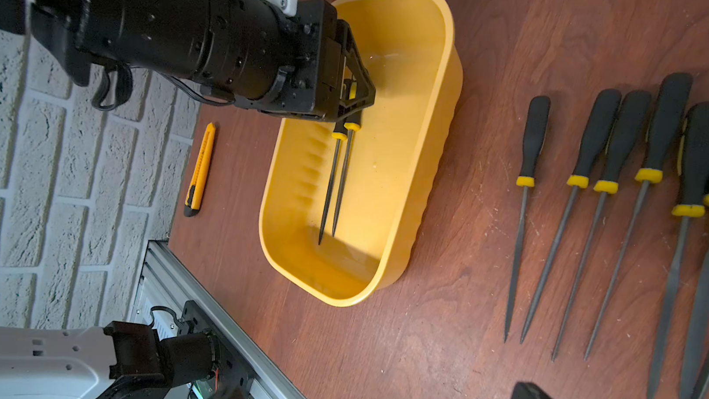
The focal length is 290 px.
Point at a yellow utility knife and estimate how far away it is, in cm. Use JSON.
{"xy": [200, 168], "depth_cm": 50.4}
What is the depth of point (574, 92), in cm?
21.5
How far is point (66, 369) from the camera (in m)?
0.286
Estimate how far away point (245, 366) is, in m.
0.395
